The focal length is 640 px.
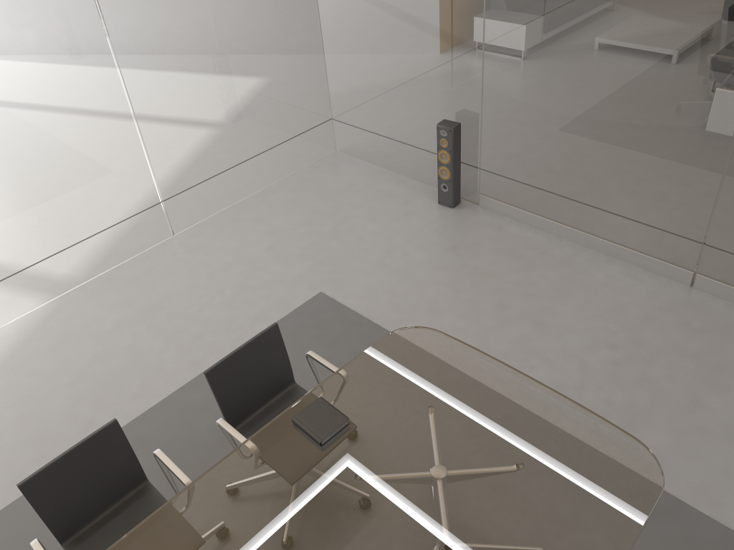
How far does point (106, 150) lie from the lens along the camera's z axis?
4.54 meters

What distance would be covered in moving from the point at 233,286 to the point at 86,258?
3.77ft

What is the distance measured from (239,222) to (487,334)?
2.39 meters

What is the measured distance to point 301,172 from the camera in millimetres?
5913

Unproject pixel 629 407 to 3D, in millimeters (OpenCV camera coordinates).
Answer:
(1427, 722, 3453)

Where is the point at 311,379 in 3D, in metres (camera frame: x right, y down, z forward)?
(-0.33, 0.63, 3.81)

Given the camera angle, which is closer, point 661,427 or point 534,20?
point 661,427

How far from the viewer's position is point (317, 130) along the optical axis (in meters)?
5.95

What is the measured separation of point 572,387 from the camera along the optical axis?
360 cm

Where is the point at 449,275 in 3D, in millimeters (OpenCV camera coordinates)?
(582, 3, 4506)

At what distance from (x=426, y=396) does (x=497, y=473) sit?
0.46 metres

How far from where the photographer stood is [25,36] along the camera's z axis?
3890 mm

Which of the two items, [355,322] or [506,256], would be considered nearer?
[355,322]

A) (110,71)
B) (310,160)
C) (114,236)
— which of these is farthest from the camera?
(310,160)

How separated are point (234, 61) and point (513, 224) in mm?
2541

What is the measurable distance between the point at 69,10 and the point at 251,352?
2.65 metres

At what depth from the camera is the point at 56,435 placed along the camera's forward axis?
3.65 m

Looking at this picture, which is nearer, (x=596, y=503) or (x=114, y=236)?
(x=596, y=503)

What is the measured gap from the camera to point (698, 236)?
3984 mm

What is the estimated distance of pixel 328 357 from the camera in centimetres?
395

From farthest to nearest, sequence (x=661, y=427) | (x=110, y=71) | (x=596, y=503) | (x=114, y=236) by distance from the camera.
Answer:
(x=114, y=236), (x=110, y=71), (x=661, y=427), (x=596, y=503)

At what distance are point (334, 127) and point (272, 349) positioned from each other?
137 inches

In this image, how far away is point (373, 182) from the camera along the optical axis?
565cm
